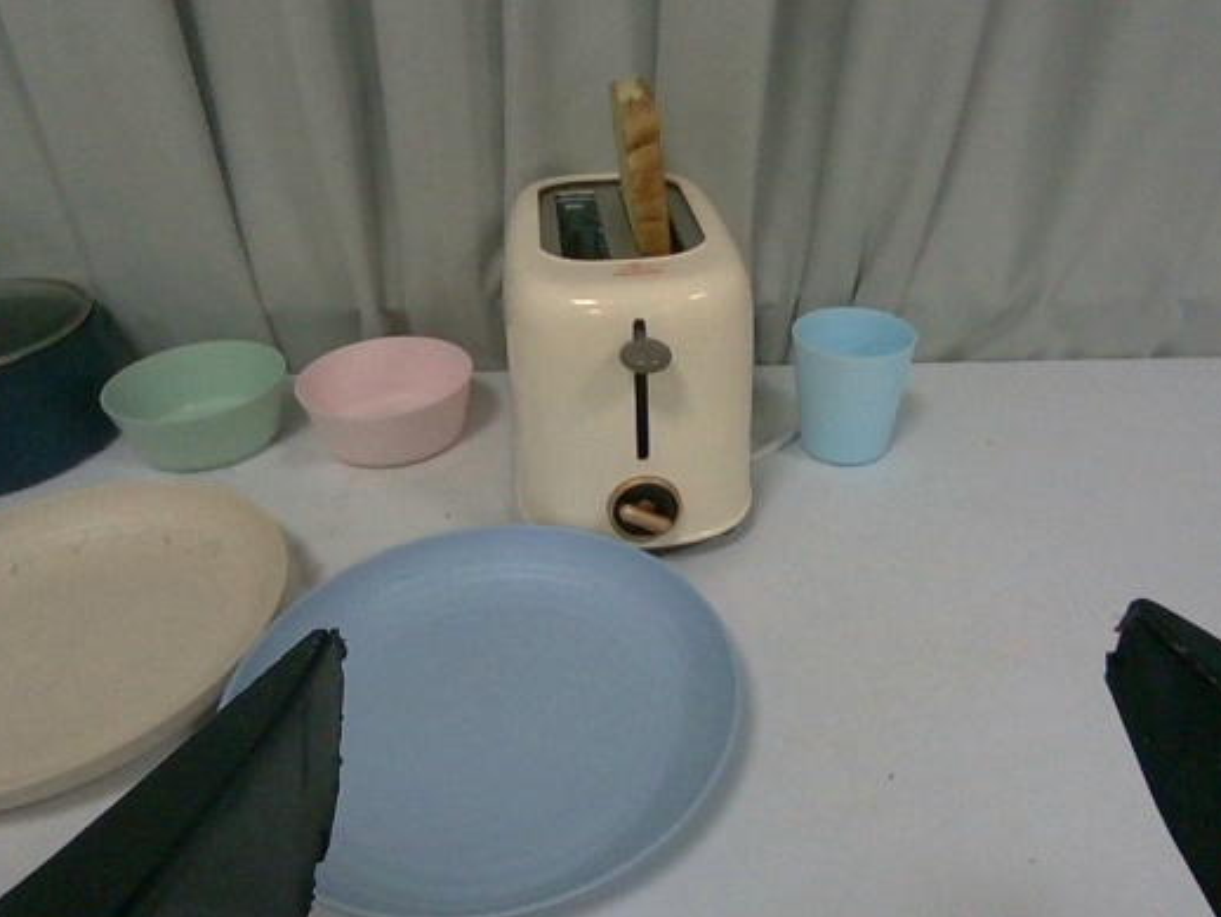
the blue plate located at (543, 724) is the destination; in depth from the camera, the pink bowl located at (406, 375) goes closer
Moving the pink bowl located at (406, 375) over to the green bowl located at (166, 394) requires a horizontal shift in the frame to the left.
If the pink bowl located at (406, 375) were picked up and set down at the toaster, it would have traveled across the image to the right.
